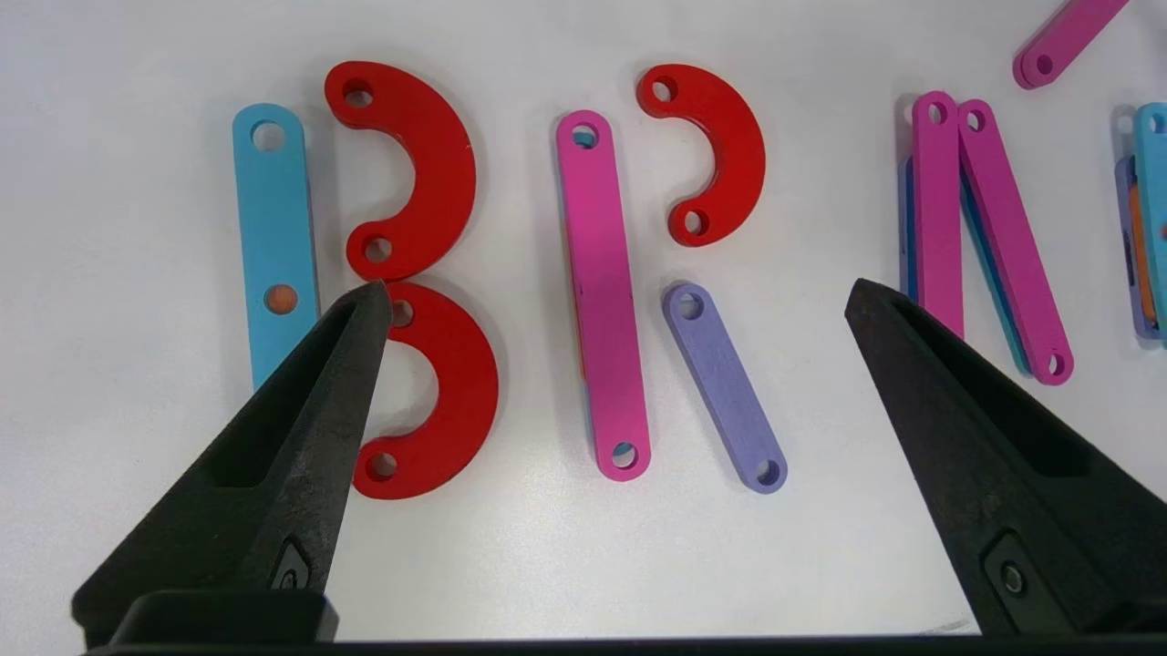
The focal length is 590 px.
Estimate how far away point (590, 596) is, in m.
0.215
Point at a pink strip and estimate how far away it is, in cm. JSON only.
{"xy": [603, 292], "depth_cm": 21.0}
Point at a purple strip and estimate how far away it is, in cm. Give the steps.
Position in the image: (725, 387)
Endpoints: (677, 284), (773, 492)
Size in pixels = √((773 - 677)² + (492 - 284)²) = 229 px
Actual size ≈ 8.9 cm
Distance = focal length · actual size / size in pixels = 590 · 8.9 / 229 = 22.9 cm
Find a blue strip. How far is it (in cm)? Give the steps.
Position in the image: (273, 236)
Endpoints: (241, 247), (313, 241)
Size in pixels = √((313 - 241)² + (247 - 241)²) = 72 px
Actual size ≈ 2.1 cm
Distance = focal length · actual size / size in pixels = 590 · 2.1 / 72 = 17.2 cm
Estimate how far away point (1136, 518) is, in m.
0.068
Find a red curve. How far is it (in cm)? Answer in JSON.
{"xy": [725, 149], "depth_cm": 22.3}
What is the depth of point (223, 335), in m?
0.188
